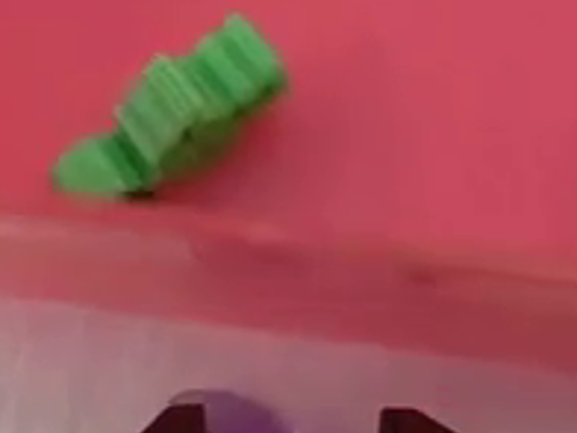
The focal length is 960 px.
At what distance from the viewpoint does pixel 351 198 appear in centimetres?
13.4

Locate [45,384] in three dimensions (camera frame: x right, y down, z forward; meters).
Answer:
(-0.034, 0.023, 0.128)

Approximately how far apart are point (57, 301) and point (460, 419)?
57mm

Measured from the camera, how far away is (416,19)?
0.142m

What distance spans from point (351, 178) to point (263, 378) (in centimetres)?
3.0

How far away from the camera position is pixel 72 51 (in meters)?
0.141

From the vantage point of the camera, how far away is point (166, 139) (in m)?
0.120

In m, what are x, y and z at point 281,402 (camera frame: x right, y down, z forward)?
(-0.001, 0.025, 0.127)

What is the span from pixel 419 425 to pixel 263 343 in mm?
34

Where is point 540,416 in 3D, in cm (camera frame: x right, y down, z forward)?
(3.3, 2.6, 12.6)

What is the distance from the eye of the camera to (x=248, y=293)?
9.4 cm

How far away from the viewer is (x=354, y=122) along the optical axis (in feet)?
0.449

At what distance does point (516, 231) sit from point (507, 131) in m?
0.015

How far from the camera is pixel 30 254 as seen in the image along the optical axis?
0.279 ft

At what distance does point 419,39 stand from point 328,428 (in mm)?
57

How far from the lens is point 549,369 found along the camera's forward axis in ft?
0.415

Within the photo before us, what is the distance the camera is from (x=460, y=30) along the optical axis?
0.463 ft
